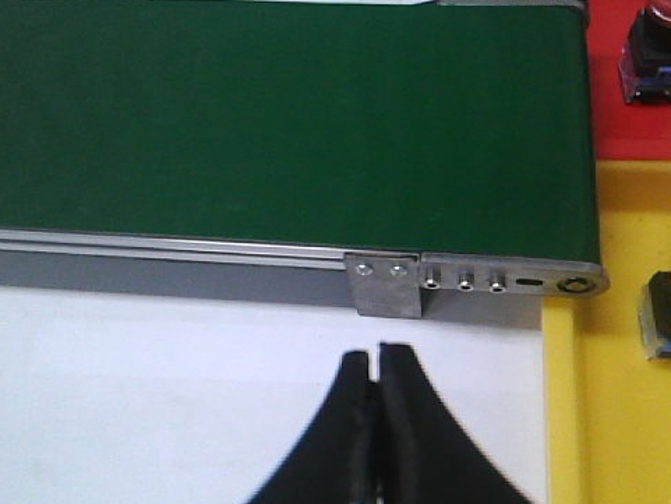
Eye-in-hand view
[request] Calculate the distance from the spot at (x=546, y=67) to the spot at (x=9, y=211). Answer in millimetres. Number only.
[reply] 268
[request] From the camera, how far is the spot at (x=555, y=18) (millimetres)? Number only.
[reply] 349
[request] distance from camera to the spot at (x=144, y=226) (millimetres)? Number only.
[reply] 320
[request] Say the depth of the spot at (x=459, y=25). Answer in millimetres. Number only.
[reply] 354
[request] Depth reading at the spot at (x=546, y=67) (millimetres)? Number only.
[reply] 336
